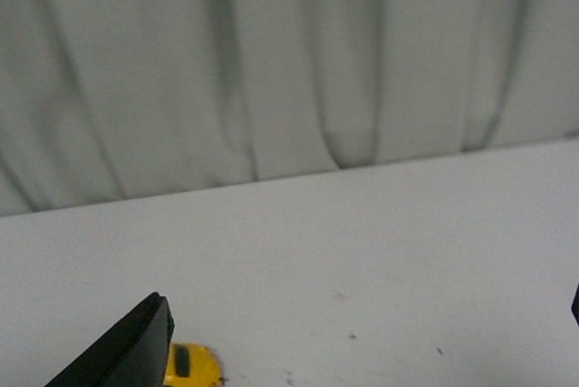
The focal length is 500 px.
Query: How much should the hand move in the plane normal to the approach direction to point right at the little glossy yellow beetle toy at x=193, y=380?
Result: Left by 8.5 cm, then down by 20.6 cm.
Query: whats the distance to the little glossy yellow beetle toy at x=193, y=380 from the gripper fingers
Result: About 26.6 cm.
